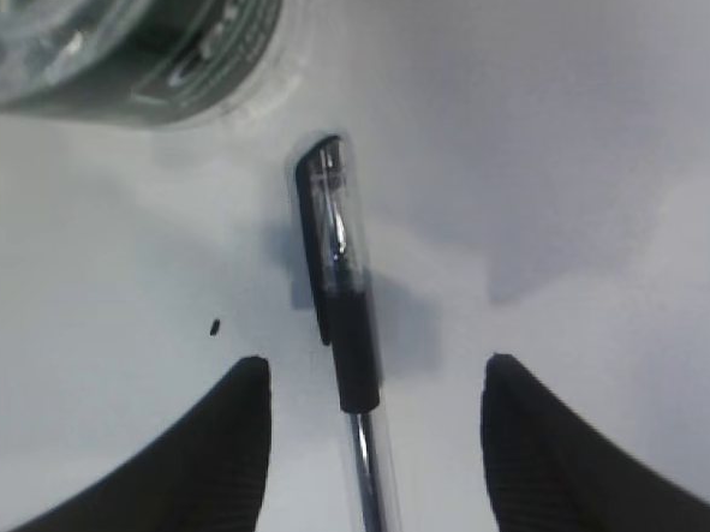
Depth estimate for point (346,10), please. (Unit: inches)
Estimated at 5.2 in.

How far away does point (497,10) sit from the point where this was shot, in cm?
The camera is 13.2 cm from point (497,10).

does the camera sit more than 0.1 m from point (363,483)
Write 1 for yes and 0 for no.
1

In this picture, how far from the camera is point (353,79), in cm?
About 13.6 cm from the camera.

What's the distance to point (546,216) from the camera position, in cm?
The camera is 14.1 cm from point (546,216).

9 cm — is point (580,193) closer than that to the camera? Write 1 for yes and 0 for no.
0

